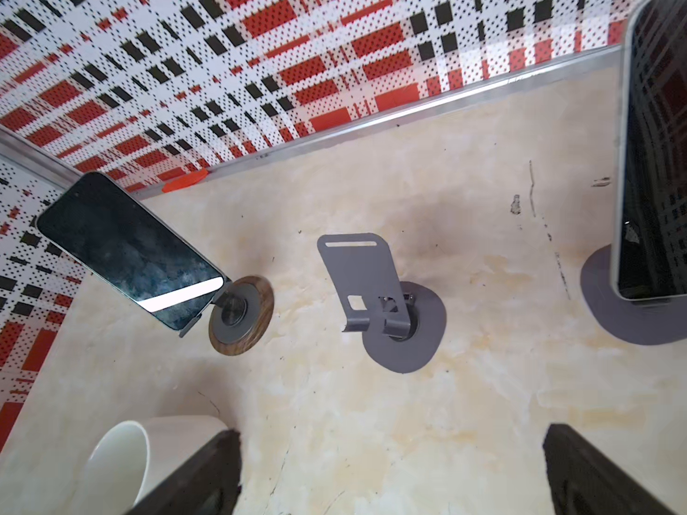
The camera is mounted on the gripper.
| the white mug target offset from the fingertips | Left 25 cm, down 19 cm and forward 11 cm |
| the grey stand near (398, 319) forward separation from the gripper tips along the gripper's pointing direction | 15 cm |
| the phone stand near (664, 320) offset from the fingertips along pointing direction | 14 cm |
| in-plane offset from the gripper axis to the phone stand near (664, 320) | Right 20 cm and down 4 cm |
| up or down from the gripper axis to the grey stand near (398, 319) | Down |
